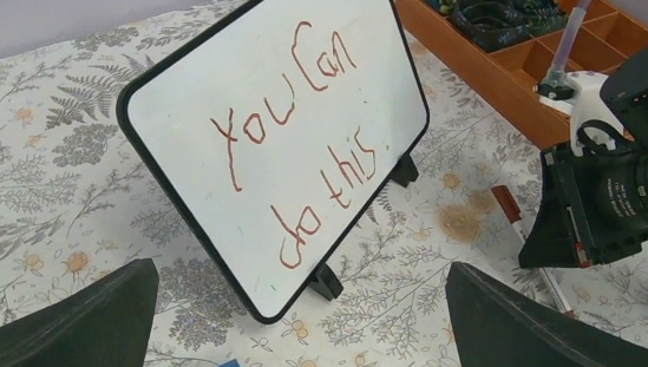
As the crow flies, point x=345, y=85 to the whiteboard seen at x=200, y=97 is 151 millimetres.
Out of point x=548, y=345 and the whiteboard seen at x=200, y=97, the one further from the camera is the whiteboard seen at x=200, y=97.
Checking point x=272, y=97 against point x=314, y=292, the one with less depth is point x=272, y=97.
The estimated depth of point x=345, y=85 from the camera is 446 millimetres.
